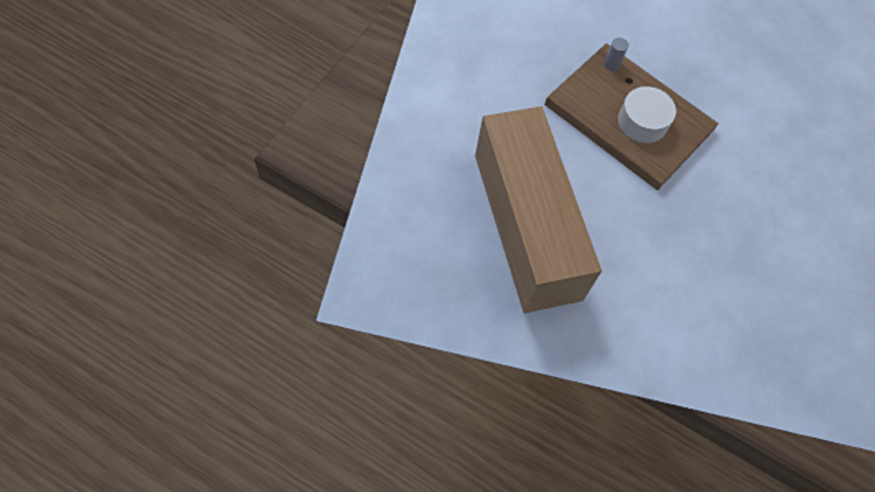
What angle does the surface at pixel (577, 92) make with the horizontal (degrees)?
0
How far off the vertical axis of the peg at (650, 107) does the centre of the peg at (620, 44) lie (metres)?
0.051
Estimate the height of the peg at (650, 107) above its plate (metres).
0.017
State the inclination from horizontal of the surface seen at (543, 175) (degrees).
0
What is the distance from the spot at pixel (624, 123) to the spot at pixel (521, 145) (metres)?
0.092
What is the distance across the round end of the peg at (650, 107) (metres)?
0.035
